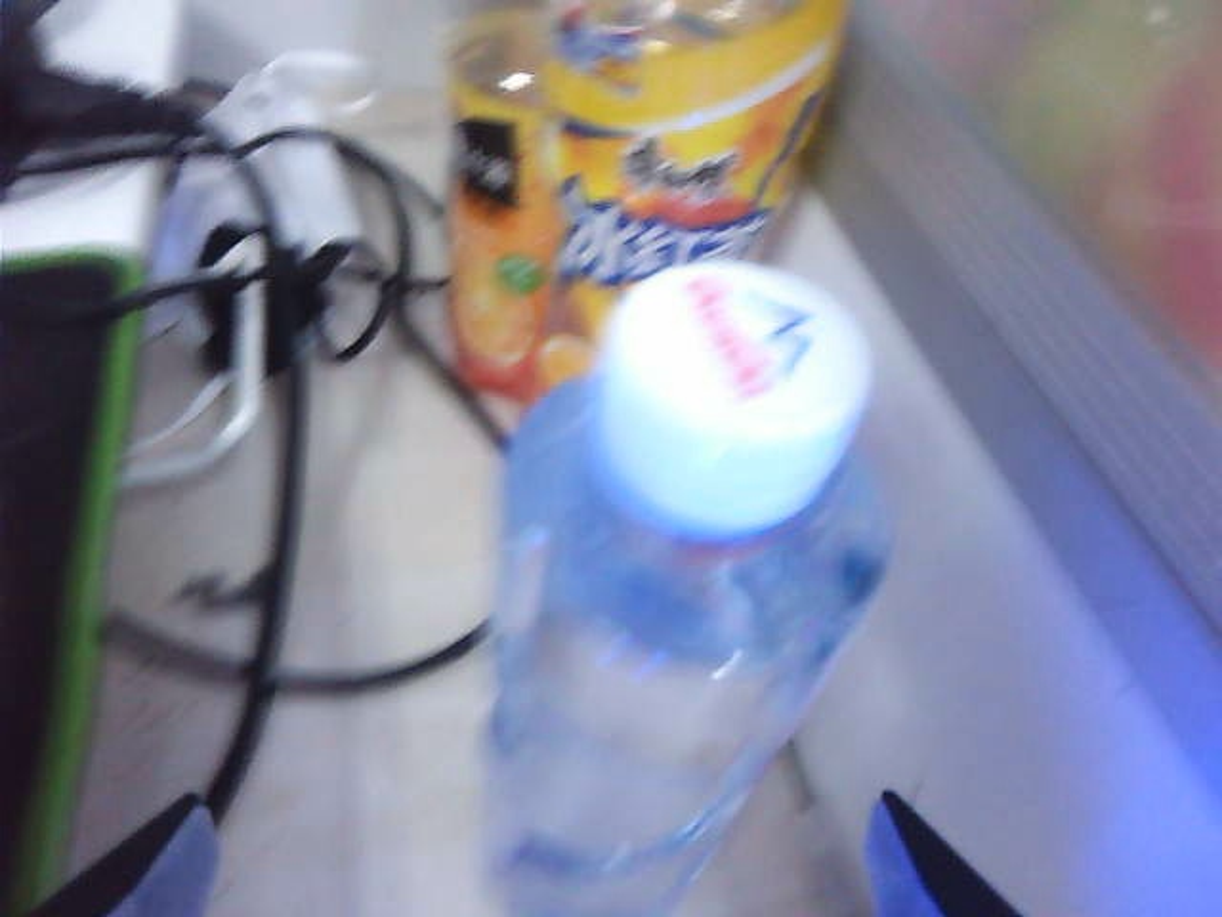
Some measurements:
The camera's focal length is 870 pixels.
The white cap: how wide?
31 millimetres.

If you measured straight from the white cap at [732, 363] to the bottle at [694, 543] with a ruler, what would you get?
23 millimetres.

